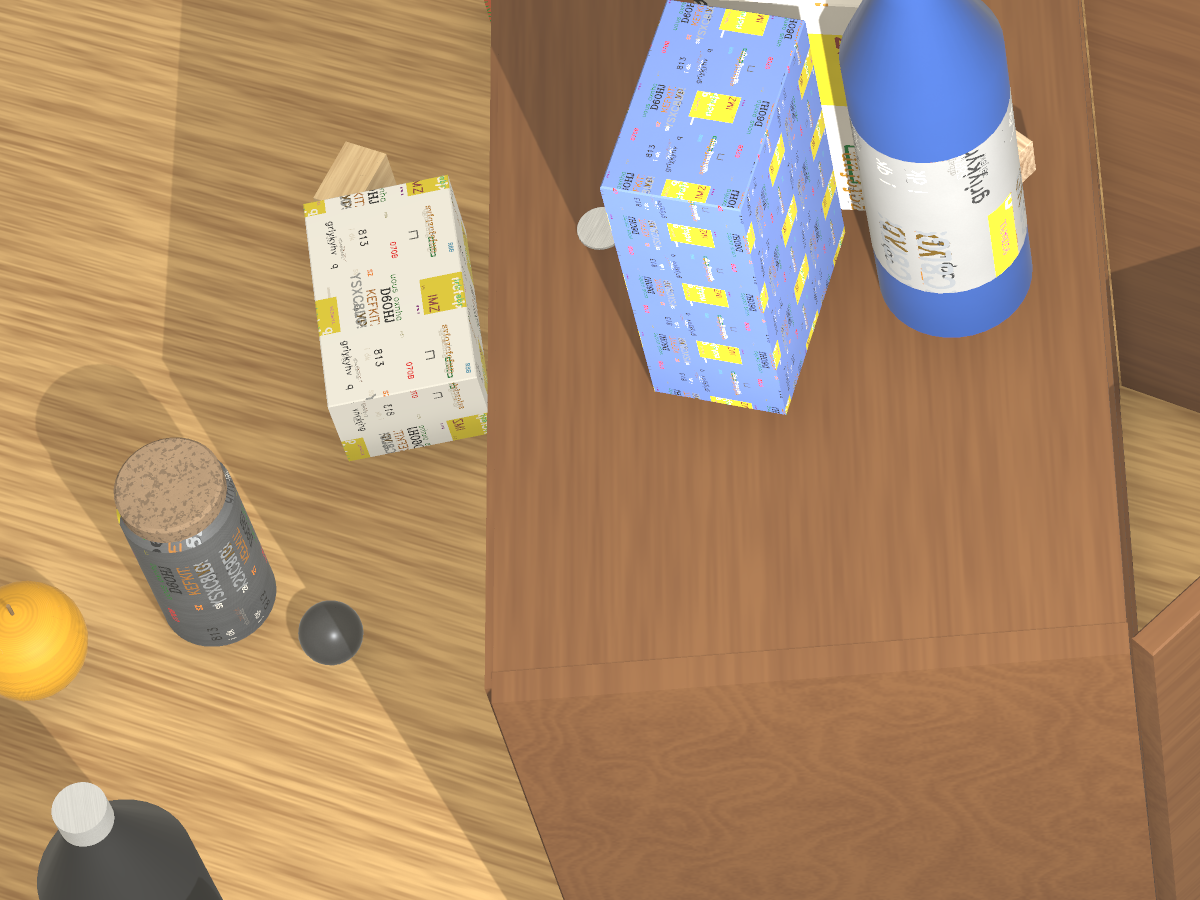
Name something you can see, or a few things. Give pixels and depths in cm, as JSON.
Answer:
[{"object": "box", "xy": [725, 205], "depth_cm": 197.8}]

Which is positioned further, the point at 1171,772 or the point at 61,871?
the point at 61,871

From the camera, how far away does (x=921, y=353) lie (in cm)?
213.2

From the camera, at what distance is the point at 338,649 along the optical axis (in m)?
2.648

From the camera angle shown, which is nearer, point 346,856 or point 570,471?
point 570,471

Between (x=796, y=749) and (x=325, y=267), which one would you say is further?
(x=325, y=267)

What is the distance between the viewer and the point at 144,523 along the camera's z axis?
2.580 meters

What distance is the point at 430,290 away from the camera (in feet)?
8.952

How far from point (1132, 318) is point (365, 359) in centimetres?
47.5

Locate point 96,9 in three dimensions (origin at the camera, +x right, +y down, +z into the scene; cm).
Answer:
(-34.3, -30.0, 297.3)

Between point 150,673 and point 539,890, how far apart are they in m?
0.296

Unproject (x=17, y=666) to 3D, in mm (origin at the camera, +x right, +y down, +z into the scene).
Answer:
(-353, 131, 2644)

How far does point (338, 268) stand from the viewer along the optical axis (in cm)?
274.8

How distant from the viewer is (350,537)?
2.722 metres

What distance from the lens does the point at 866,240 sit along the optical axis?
2.171 meters

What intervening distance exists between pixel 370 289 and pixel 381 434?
3.61 inches

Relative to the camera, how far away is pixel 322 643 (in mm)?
2646

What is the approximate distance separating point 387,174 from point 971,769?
839mm
